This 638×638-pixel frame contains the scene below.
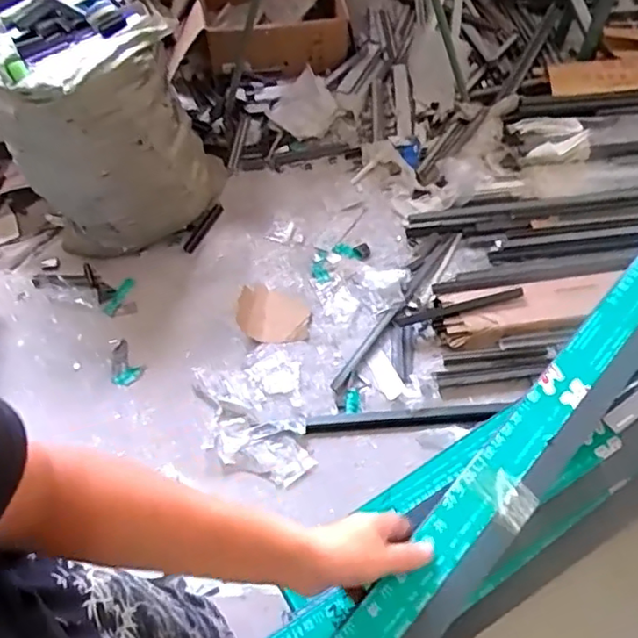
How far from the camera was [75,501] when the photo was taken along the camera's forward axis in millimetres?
414

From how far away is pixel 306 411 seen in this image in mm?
1572

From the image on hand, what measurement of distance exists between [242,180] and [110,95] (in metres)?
0.675

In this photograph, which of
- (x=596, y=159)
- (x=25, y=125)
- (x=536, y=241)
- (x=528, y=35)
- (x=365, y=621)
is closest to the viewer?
(x=365, y=621)

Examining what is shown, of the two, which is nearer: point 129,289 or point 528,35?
point 129,289

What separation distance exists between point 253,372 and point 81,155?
0.702 meters

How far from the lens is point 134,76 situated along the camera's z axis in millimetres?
1432

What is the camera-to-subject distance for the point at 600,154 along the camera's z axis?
6.482ft

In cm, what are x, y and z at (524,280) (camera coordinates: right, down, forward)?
(57.4, -10.7, 168.0)

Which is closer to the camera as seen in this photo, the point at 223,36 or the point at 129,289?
the point at 129,289

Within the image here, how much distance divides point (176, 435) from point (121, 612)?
3.259 ft

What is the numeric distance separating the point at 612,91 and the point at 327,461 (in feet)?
5.080

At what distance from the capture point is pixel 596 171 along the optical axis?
76.73 inches

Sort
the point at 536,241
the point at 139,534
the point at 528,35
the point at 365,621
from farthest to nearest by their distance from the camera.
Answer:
1. the point at 528,35
2. the point at 536,241
3. the point at 365,621
4. the point at 139,534

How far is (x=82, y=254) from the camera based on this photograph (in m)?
1.893

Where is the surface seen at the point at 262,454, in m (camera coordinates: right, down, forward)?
(-0.141, 0.340, 1.503)

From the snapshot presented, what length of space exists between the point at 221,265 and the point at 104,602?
4.417 feet

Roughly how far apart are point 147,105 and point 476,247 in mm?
1003

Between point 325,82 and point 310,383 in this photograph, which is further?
point 325,82

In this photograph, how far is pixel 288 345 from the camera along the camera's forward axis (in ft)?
5.519

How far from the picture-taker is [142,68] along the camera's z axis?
1445 millimetres

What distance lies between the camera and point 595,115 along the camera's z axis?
2.010 metres

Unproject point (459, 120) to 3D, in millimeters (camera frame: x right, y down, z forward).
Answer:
(485, -685, 2081)
